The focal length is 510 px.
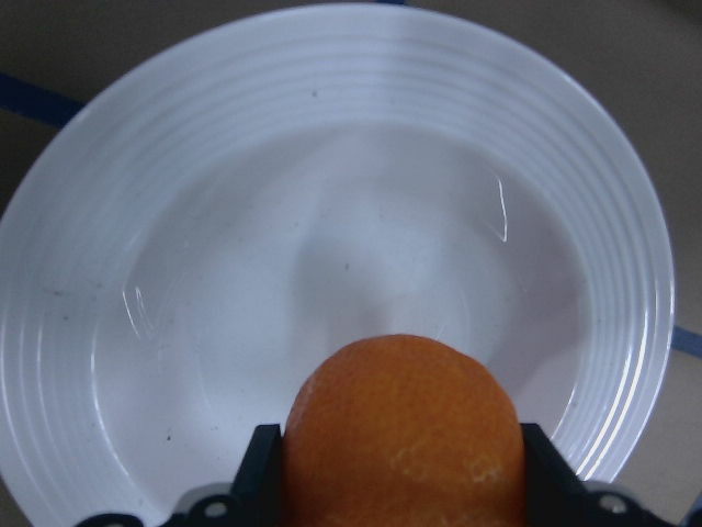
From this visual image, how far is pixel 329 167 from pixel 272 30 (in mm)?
41

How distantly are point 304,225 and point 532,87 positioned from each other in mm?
79

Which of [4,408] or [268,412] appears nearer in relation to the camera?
[4,408]

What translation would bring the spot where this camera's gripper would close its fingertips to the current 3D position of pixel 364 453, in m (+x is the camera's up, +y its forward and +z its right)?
(0.014, -0.042, -0.010)

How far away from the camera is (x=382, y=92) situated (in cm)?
13.9

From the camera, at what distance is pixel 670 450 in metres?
0.24

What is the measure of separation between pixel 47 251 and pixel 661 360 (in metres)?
0.20

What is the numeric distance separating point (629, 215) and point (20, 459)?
0.660 feet

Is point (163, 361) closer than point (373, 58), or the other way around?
point (373, 58)

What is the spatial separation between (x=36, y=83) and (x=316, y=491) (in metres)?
0.14

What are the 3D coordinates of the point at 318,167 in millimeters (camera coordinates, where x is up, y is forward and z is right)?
(29, 151, -10)

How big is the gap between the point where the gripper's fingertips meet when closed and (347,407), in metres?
0.04

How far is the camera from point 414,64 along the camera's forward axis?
137 mm

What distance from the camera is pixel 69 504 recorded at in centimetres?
16.0

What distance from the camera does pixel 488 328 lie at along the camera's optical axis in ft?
0.63

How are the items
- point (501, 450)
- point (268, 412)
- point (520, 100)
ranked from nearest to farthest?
point (501, 450)
point (520, 100)
point (268, 412)

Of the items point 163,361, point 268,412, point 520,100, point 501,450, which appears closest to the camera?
point 501,450

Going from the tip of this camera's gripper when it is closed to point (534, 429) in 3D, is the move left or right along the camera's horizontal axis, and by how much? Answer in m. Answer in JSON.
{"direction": "right", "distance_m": 0.040}

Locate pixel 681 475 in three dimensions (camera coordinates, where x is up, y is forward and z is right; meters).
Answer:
(-0.103, 0.247, 0.160)

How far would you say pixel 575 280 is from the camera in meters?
0.17

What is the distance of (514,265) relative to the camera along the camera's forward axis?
0.18m

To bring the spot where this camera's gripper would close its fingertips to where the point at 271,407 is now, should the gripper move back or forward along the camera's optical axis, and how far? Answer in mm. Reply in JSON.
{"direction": "forward", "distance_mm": 27}

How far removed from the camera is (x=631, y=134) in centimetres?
18.7

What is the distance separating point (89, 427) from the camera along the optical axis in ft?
0.52

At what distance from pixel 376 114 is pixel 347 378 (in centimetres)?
7.3

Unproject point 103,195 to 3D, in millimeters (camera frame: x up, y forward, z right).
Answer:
(18, 133, -66)
